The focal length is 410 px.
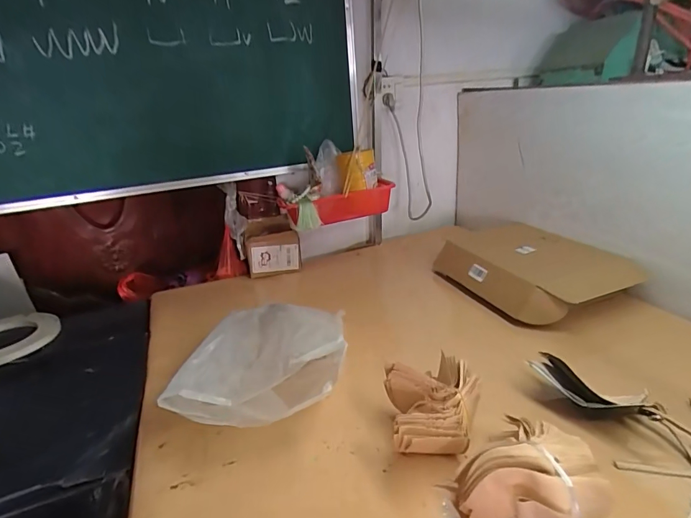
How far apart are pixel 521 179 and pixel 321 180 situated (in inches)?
24.83

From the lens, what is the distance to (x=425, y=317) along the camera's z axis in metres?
1.140

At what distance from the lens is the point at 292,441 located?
60.6cm

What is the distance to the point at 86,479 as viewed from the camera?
58.6 centimetres

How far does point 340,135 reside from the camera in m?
1.216

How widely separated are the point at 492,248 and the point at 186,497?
99.5 centimetres

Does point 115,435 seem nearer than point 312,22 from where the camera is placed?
Yes

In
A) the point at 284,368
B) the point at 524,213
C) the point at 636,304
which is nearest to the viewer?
the point at 284,368

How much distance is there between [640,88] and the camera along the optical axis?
0.833 meters

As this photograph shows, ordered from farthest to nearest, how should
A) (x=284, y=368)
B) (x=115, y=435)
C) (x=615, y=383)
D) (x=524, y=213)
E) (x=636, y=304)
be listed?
1. (x=524, y=213)
2. (x=636, y=304)
3. (x=615, y=383)
4. (x=115, y=435)
5. (x=284, y=368)

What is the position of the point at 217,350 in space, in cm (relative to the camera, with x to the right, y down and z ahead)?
(-20.9, 15.0, 67.7)

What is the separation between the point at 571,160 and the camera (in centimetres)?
107.4

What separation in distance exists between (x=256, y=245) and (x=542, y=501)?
90.3cm

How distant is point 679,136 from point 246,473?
1001mm

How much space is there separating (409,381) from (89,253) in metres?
1.142

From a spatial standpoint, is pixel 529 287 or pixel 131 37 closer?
pixel 529 287

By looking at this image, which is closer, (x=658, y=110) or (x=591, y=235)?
(x=658, y=110)

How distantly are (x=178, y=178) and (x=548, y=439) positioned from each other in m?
0.991

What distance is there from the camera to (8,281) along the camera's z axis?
115.6 centimetres

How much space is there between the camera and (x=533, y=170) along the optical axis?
1.217 meters

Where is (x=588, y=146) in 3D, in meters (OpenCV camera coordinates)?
(0.597, -0.277, 1.013)

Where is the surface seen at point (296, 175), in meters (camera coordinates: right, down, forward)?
(-0.146, -0.250, 1.237)

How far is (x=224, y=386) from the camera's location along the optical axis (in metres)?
0.609
